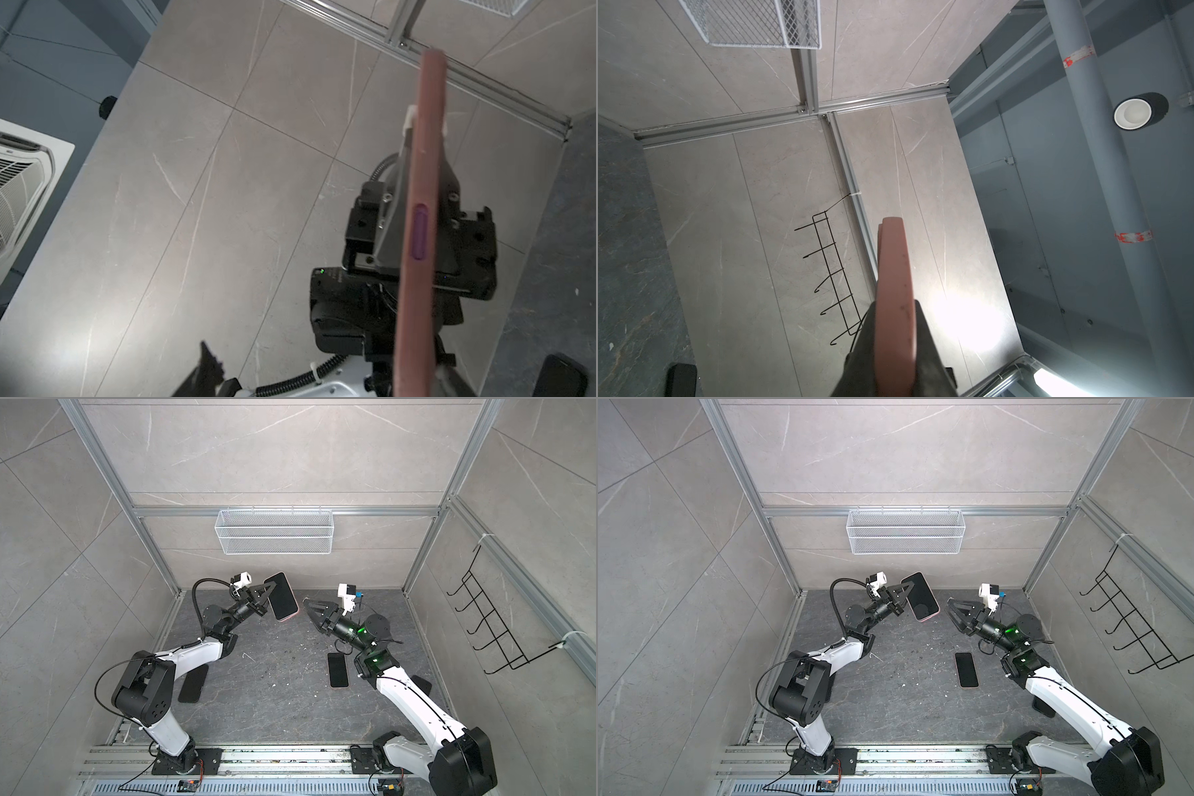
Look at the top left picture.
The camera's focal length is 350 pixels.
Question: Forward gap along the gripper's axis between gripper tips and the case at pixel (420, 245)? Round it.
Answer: Around 4cm.

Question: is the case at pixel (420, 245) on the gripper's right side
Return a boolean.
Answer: True

